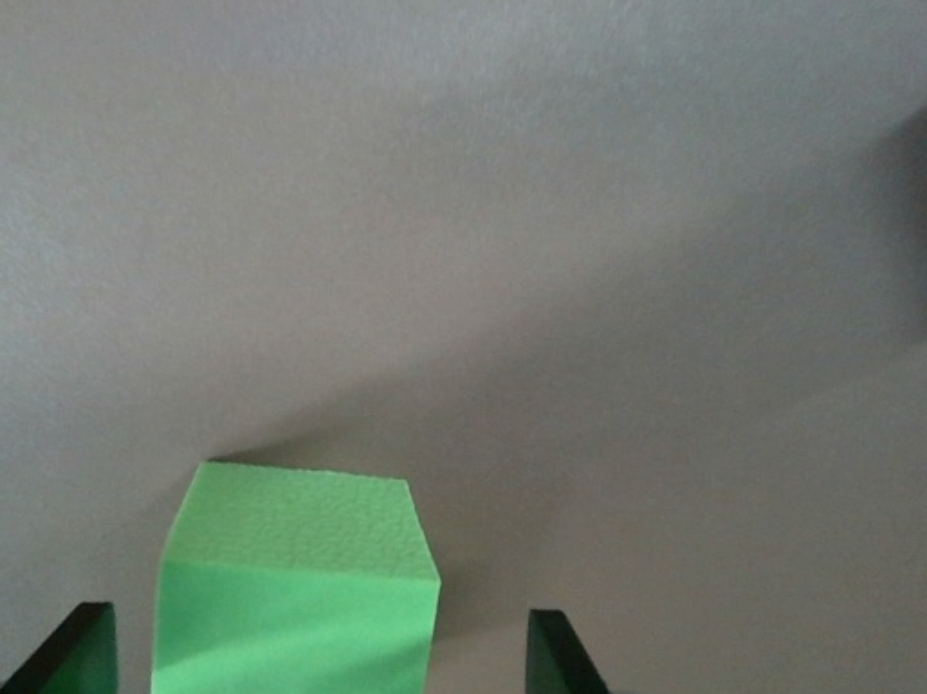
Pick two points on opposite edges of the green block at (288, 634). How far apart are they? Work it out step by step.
Physical size ≈ 5.7 cm
Endpoints: (155, 626), (430, 644)
Size in pixels = √((430 − 155)² + (644 − 626)²) = 276 px
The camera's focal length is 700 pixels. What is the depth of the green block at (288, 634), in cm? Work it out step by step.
Depth = focal length × physical size / size in pixels = 700 × 5.7 / 276 = 14.5 cm
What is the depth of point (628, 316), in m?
0.195
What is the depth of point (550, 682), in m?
0.131
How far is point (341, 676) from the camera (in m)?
0.146
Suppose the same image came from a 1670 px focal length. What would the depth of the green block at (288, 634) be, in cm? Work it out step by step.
Depth = focal length × physical size / size in pixels = 1670 × 5.7 / 276 = 34.5 cm
